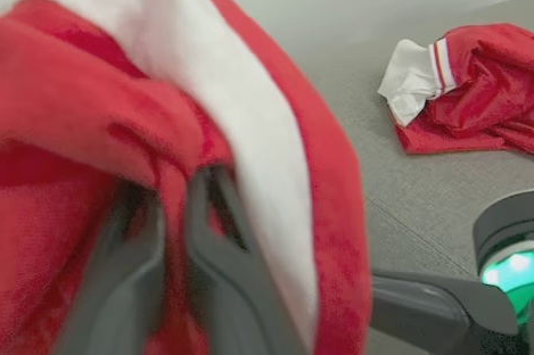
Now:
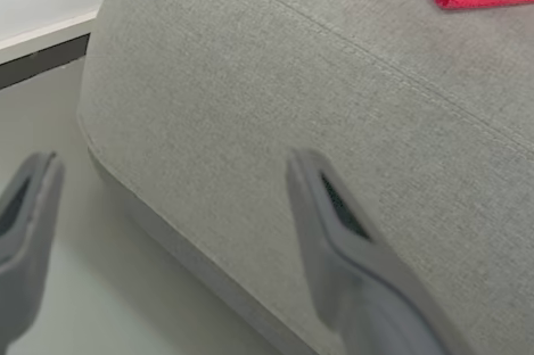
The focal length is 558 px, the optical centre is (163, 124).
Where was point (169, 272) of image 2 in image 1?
hidden
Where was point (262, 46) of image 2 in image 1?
hidden
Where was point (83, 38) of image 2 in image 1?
hidden
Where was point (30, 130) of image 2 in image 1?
hidden
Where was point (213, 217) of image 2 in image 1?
hidden
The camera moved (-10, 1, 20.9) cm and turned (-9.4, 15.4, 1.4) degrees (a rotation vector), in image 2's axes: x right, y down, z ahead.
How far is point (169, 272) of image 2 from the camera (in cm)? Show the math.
In image 1: hidden, so can't triangulate
Depth: about 58.1 cm
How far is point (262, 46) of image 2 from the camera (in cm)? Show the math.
In image 1: hidden, so can't triangulate
Depth: about 37.7 cm
